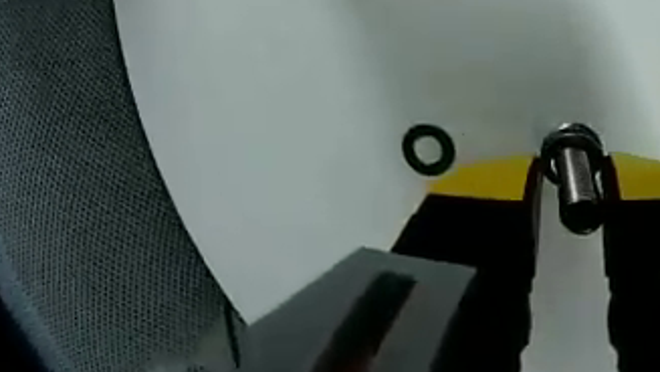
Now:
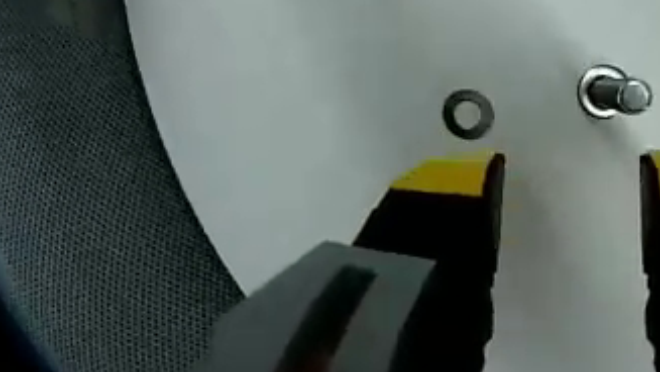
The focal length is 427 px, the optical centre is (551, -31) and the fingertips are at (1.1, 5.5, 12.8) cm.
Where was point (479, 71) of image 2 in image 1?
[453, 76]
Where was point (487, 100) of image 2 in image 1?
[447, 134]
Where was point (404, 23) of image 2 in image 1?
[380, 29]
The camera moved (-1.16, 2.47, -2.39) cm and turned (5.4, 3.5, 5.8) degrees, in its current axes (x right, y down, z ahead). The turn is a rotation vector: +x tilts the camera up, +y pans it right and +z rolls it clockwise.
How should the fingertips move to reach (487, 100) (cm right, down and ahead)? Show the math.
Match in image 1: (447, 134)
Lens distortion: too large to triangulate
Depth by eye ≈ 15.5 cm
Right of the camera ≈ -2.4 cm
Down from the camera ≈ 5.0 cm
Offset = (right, down, depth) - fingertips = (-2.4, 5.0, 15.5) - (1.1, 5.5, 12.8) = (-3.5, -0.5, 2.7) cm
Between the fingers? no
